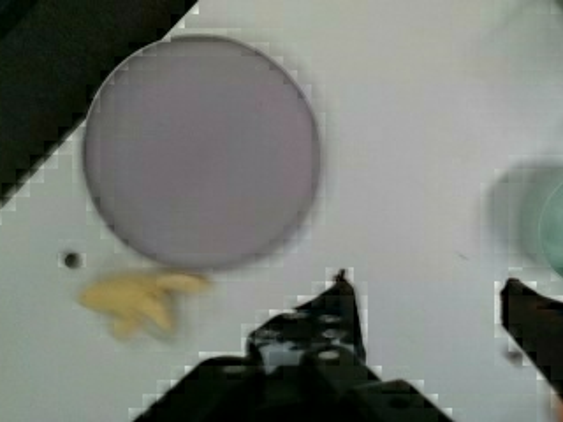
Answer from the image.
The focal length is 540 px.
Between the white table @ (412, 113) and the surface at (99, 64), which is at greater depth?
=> The surface at (99, 64)
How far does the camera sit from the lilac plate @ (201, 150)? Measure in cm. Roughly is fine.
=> About 53 cm
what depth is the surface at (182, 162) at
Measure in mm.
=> About 531 mm
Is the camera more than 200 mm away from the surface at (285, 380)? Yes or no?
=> No
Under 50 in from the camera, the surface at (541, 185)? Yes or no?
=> Yes
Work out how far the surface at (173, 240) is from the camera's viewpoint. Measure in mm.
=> About 532 mm
